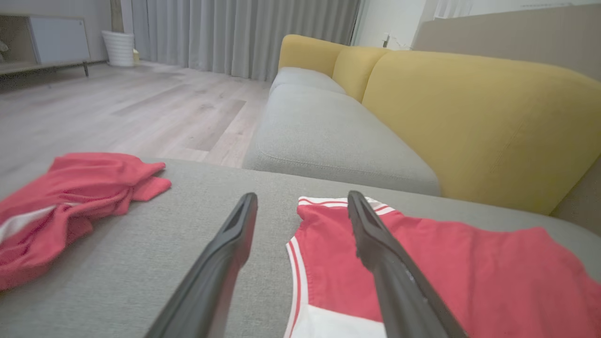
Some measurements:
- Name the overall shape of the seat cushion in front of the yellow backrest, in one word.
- Rectangular
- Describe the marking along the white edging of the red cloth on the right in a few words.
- Thin red stripe on white trim
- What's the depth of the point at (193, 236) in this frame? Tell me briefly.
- Approximately 25.9 centimetres.
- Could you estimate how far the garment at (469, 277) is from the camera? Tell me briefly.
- About 25.1 centimetres.
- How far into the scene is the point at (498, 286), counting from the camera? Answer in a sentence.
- Its depth is about 25.7 centimetres.
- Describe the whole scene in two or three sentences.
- A gripper's two dark fingers reach over a grey upholstered surface where two pieces of red and white fabric lie, one crumpled on the left and one spread out on the right. Behind them is a sofa with a grey seat and a yellow backrest. Further back are a light wood-look floor, a low cabinet, a white pot and grey curtains.
